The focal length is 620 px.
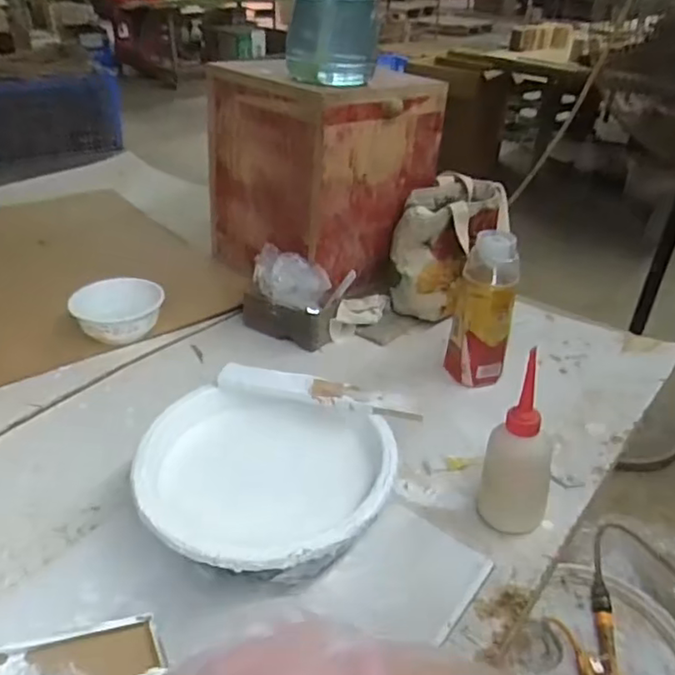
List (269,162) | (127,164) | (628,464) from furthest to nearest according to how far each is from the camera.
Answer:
(628,464) > (127,164) > (269,162)

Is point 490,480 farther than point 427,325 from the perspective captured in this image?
No

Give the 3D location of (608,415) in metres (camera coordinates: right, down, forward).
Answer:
(0.313, 0.090, 0.716)

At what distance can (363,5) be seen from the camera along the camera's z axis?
30.05 inches

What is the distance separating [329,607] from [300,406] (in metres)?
0.184

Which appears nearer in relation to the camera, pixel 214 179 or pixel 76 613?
pixel 76 613

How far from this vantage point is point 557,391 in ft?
2.614

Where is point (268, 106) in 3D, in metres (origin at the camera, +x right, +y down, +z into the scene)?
(-0.091, -0.307, 0.825)

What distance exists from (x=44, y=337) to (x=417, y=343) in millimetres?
497

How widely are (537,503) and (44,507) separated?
1.501ft

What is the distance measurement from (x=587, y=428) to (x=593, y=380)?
0.118 metres

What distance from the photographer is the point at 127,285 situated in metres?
0.806

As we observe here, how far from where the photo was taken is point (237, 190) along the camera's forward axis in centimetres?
93.3

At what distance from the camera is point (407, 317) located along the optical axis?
0.903 meters

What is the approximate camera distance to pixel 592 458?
65.4cm

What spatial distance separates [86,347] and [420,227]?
464 millimetres

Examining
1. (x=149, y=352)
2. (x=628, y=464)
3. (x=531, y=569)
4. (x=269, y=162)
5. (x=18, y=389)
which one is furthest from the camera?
(x=628, y=464)

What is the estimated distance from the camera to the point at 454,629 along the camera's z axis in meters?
0.491

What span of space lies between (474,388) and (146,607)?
45.3 cm

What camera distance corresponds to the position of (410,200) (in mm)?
918

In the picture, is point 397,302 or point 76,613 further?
point 397,302

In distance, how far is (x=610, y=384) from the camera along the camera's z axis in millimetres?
779

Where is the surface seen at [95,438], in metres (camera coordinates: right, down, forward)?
(-0.255, 0.107, 0.653)
